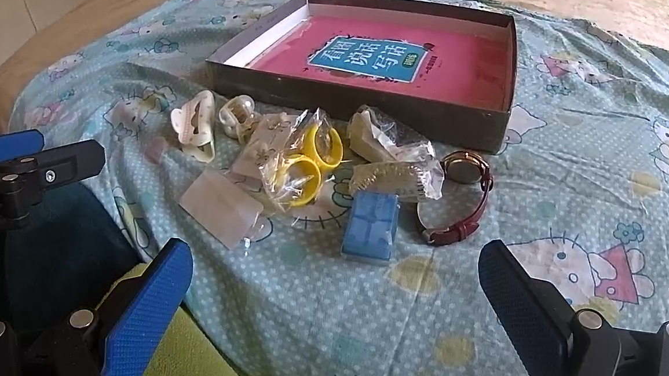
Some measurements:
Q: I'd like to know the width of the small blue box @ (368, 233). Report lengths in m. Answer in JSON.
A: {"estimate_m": 0.031}
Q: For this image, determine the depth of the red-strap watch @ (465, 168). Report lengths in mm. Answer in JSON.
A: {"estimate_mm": 259}
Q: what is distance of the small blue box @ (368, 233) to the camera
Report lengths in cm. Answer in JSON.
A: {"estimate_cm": 21.5}
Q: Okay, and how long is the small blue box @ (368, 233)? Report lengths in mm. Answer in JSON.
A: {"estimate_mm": 44}
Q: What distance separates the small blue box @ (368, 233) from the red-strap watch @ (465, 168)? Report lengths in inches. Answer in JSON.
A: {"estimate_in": 3.8}
